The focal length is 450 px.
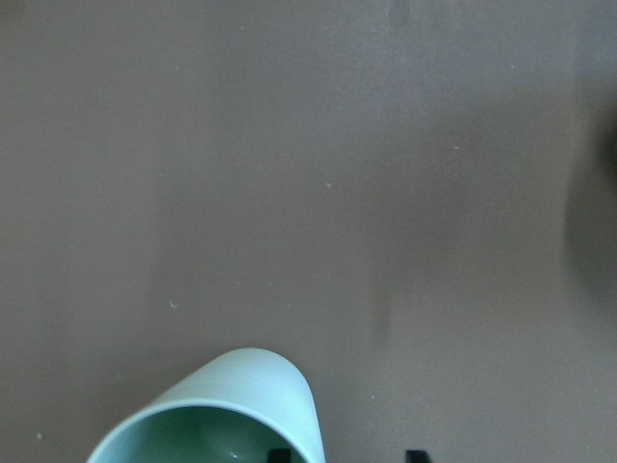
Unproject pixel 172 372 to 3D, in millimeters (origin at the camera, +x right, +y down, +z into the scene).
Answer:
(-65, 68, 212)

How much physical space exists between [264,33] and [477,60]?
0.10m

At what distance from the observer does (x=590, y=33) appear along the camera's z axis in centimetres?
19.4

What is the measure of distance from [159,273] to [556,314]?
0.18 meters

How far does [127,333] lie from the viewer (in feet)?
0.70

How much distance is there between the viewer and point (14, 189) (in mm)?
212

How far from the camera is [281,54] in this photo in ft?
0.66

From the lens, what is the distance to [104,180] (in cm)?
21.0

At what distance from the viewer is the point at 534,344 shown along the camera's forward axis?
0.663 feet

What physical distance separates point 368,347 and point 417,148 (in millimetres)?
94

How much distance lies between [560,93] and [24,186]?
0.821ft

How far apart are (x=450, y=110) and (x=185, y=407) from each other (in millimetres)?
179

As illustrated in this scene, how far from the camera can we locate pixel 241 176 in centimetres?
20.6

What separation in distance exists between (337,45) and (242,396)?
15.2 centimetres

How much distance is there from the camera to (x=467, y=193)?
7.90 inches

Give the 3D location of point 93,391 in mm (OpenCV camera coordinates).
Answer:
(-104, 78, 215)

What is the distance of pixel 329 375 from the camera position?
208 millimetres

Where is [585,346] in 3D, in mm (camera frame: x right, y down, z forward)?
(125, 53, 201)
